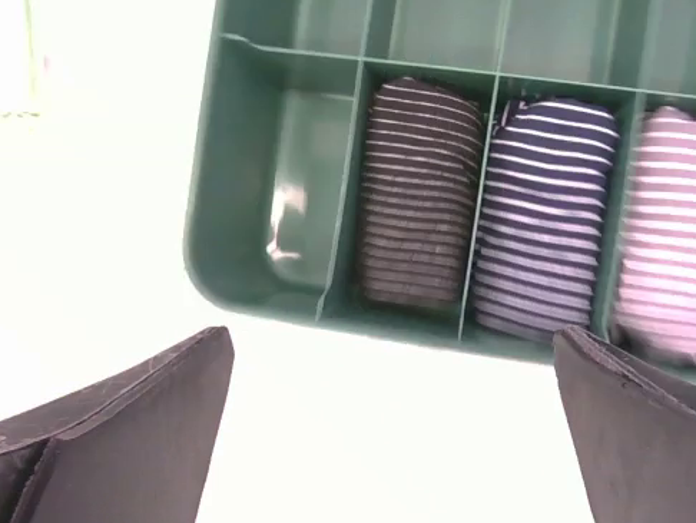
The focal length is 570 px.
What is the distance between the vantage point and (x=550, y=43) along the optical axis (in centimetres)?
29.2

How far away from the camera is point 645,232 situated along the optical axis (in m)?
0.24

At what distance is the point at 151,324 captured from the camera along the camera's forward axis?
0.35 meters

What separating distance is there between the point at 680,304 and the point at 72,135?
349 mm

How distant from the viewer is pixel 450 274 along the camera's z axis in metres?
0.25

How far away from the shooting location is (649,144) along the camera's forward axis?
0.24 m

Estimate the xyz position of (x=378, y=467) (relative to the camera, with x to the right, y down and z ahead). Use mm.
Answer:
(18, 117, 318)

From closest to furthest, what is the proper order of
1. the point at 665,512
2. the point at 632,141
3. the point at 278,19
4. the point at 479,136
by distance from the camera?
the point at 665,512, the point at 632,141, the point at 479,136, the point at 278,19

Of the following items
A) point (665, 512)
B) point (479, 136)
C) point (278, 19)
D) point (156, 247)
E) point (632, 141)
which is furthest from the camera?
point (156, 247)

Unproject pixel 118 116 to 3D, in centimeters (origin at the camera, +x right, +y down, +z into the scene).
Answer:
(-13.8, -8.7, 35.1)

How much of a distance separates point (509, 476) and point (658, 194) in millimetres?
170

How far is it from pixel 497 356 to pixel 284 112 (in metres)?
0.18

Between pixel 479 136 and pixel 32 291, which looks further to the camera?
pixel 32 291

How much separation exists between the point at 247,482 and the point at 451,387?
0.13 metres

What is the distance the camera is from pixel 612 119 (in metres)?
0.24

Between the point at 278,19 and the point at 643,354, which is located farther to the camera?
the point at 278,19

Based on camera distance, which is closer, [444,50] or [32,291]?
[444,50]

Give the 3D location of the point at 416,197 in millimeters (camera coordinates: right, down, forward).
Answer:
(31, -29, 255)

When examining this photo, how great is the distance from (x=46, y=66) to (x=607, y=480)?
0.38 meters

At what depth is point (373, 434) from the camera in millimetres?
319

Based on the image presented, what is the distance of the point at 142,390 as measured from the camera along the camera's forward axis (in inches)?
4.00

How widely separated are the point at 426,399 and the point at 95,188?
23.4cm

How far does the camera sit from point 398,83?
0.847ft
